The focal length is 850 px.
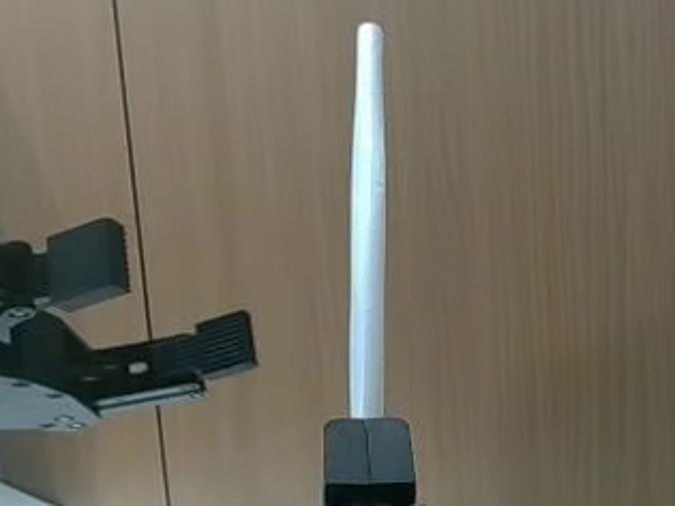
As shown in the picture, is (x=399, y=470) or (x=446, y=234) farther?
(x=446, y=234)

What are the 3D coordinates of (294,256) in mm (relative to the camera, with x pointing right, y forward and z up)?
(-31, 605, -3)

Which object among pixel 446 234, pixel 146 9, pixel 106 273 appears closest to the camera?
pixel 106 273

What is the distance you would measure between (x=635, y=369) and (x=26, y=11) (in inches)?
26.91

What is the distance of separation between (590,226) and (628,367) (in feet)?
0.250

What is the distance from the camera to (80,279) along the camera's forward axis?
0.677 feet

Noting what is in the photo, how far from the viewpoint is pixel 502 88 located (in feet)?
1.558

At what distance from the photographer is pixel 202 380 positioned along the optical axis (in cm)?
27.6

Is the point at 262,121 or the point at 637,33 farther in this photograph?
the point at 262,121

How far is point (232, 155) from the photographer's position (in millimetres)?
642

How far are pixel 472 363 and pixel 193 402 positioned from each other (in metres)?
0.301

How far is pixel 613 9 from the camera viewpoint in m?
0.428

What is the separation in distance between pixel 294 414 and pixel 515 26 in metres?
0.315

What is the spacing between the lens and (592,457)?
1.488 ft

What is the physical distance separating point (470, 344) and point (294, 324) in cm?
15.5

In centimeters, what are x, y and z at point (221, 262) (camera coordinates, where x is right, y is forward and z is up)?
(-9.2, 66.5, -0.8)

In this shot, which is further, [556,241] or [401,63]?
[401,63]

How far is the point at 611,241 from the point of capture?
43.8cm

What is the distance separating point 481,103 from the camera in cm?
48.6

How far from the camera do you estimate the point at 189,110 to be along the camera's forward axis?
2.206 ft

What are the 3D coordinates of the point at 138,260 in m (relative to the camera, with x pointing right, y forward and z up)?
(-0.178, 0.750, -0.007)

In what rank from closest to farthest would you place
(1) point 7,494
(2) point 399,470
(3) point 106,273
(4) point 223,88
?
(2) point 399,470, (3) point 106,273, (4) point 223,88, (1) point 7,494

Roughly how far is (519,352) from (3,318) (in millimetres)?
333
